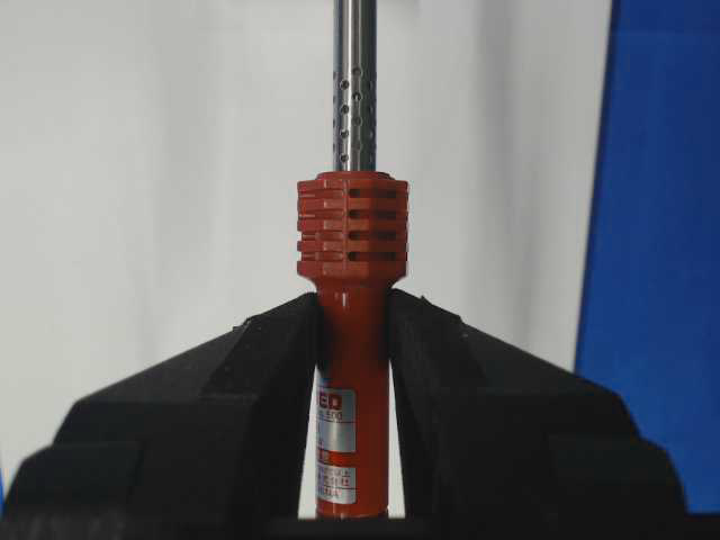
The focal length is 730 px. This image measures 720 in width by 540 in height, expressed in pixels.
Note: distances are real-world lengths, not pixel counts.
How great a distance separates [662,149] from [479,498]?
245 millimetres

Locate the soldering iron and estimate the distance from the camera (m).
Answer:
(352, 336), 0.154 m

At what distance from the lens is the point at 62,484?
6.8cm

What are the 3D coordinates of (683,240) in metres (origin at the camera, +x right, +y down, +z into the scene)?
(0.131, -0.016, 0.292)

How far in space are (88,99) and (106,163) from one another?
0.021m

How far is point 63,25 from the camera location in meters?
0.233

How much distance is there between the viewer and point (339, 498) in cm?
15.5

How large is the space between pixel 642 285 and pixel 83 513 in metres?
0.268

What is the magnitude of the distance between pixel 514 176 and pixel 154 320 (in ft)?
0.461

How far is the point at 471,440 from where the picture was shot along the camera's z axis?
0.253ft

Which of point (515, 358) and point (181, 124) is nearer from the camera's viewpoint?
point (515, 358)

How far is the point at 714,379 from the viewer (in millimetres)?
312

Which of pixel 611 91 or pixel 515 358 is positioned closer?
pixel 515 358

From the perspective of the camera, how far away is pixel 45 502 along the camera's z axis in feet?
0.218

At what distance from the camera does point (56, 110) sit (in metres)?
0.239

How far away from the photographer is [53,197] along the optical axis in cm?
24.6

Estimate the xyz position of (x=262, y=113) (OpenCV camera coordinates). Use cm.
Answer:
(-3.2, -5.7, 24.9)

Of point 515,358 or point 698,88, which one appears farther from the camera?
point 698,88
